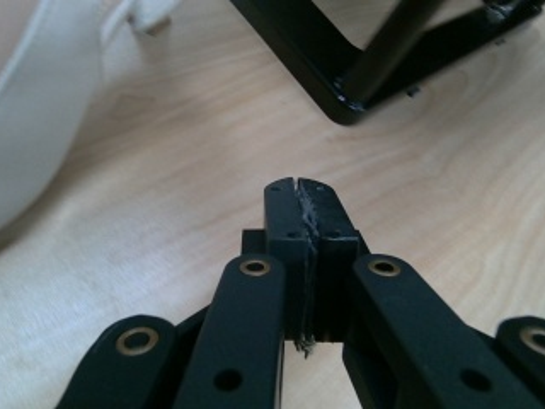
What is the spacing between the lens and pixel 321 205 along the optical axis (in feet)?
0.310

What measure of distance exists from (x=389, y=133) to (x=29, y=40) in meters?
0.170

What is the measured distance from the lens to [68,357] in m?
0.113

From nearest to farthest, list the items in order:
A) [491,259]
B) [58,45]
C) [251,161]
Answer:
[58,45] → [251,161] → [491,259]

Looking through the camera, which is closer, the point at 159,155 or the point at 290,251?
the point at 290,251

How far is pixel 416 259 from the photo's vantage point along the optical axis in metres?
0.177

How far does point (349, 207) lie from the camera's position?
0.177 m

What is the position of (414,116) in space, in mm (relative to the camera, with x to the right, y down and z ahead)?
(84, -52, 222)

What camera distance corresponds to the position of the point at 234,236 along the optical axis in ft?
0.491

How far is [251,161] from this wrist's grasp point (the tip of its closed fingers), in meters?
0.062

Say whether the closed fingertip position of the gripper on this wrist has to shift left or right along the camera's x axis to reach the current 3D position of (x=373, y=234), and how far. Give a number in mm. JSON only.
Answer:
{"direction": "right", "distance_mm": 41}

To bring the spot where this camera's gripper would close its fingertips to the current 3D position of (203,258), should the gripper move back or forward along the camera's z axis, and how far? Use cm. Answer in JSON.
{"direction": "forward", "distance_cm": 2.9}

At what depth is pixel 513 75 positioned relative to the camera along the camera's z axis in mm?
284

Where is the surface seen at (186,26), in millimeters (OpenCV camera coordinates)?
(-45, -93, 190)

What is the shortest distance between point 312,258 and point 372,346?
0.070ft

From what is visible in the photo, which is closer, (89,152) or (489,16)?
(89,152)

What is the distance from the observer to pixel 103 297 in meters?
0.123

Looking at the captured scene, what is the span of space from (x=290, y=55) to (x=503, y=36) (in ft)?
0.653

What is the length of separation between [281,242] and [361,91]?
128 mm

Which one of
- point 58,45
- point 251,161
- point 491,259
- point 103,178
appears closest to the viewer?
point 58,45

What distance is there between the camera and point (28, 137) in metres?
0.112

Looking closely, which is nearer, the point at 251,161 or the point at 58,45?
the point at 58,45

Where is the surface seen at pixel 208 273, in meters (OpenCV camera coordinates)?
(-0.024, 0.026, 0.140)

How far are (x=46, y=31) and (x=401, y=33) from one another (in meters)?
0.132

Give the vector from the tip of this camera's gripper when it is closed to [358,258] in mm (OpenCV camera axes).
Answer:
(13, 9, -32)

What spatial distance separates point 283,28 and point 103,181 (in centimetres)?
12.5

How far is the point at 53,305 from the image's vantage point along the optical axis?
0.384 ft
